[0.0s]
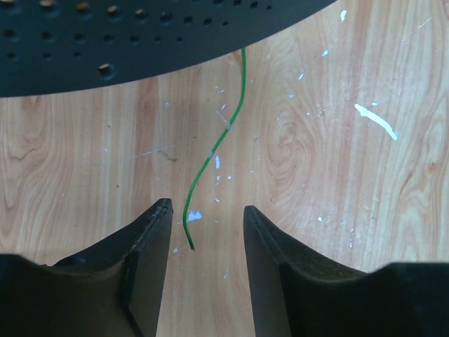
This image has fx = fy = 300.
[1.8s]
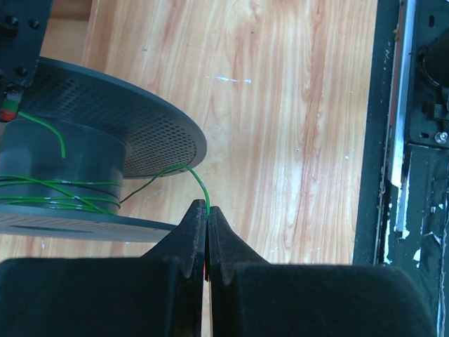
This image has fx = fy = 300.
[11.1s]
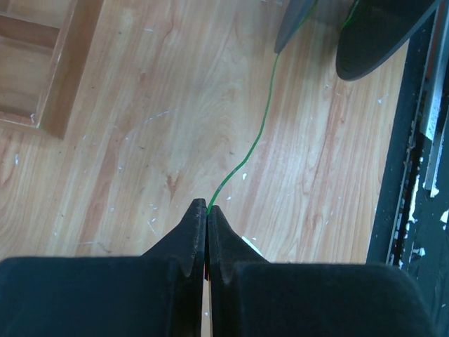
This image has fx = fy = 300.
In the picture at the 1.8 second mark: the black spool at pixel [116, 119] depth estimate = 16.9 cm
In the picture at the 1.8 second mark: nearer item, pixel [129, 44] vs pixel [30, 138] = pixel [30, 138]
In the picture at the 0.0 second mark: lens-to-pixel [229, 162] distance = 21.1 cm
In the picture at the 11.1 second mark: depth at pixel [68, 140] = 28.4 cm
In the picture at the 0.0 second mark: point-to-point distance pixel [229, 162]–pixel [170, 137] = 4.5 cm
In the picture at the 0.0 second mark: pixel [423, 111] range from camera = 19.7 cm
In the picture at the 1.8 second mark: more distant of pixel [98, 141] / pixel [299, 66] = pixel [299, 66]
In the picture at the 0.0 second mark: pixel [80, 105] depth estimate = 22.0 cm
